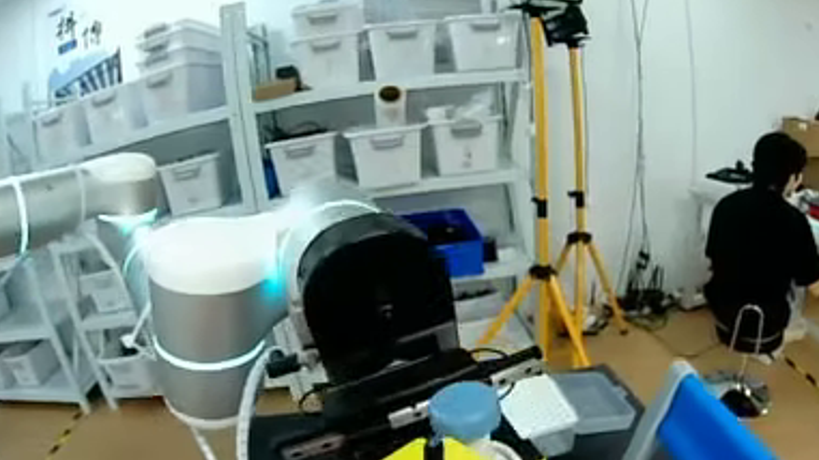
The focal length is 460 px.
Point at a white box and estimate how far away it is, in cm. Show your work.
Position in the image: (388, 153)
Edge pixels: (356, 160), (420, 153)
Apparent span = sqrt((420 - 356)**2 + (160 - 153)**2) = 64 px
True span ~ 24.6 cm
Distance from the camera = focal length * true span / apparent span = 460 * 24.6 / 64 = 176.8 cm
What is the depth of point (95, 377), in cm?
211.0
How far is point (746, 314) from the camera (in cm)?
139.1
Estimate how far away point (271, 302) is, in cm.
34.1
